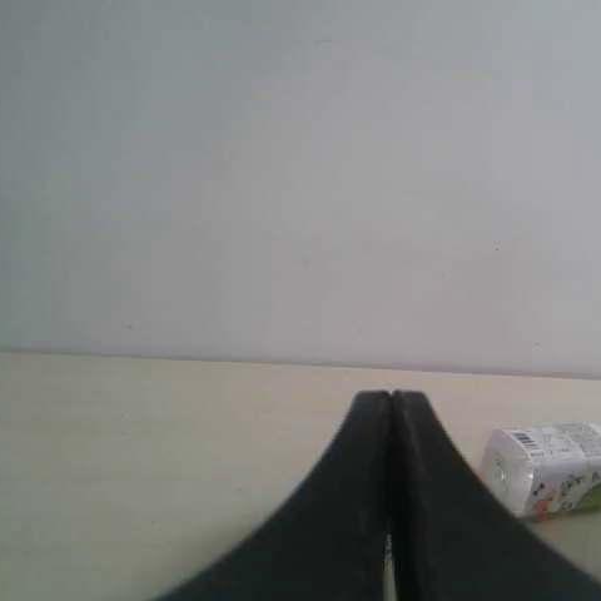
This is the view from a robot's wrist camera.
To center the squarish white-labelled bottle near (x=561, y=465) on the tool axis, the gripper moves 14.0 cm to the right and 25.5 cm down.
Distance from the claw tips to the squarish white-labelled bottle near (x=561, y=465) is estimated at 43.2 cm.
